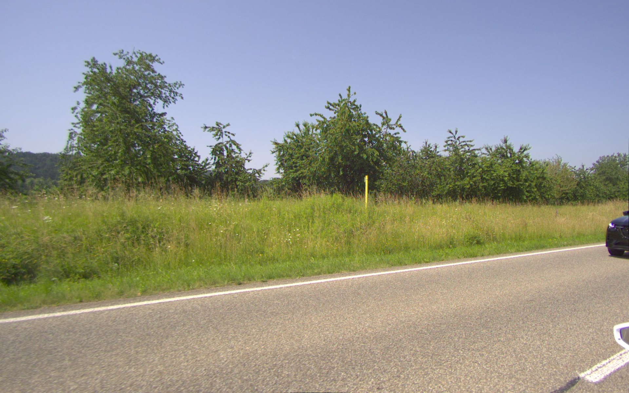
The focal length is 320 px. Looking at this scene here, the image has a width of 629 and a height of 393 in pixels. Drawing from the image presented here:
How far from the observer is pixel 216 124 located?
26022mm

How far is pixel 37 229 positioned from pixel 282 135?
84.2 feet

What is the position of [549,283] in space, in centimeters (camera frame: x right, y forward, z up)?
(428, 594, -150)

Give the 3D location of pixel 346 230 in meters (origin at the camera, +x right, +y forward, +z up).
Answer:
(0.97, 10.46, -0.99)

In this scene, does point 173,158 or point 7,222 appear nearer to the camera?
point 7,222

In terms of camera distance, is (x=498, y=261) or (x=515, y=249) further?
(x=515, y=249)

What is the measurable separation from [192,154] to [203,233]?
2697 centimetres

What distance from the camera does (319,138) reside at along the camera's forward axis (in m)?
25.0

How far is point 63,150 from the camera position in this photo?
26.0 m

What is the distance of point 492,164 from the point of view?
2830cm

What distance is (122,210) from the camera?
26.9 ft

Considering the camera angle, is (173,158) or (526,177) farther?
(526,177)

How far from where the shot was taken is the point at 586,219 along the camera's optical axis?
19.4 meters

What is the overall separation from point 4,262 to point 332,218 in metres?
7.76

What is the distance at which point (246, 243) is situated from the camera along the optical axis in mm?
8463

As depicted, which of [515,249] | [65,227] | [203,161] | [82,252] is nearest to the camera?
[82,252]

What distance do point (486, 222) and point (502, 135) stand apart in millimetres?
24087

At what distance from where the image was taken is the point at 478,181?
2826cm

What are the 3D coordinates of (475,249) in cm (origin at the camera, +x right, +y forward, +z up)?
(459, 934, -139)

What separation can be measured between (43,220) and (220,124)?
19631 mm

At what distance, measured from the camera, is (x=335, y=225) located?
34.4ft

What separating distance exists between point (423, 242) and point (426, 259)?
289 centimetres

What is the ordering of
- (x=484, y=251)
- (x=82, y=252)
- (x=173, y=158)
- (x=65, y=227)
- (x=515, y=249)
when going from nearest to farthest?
(x=82, y=252) < (x=65, y=227) < (x=484, y=251) < (x=515, y=249) < (x=173, y=158)
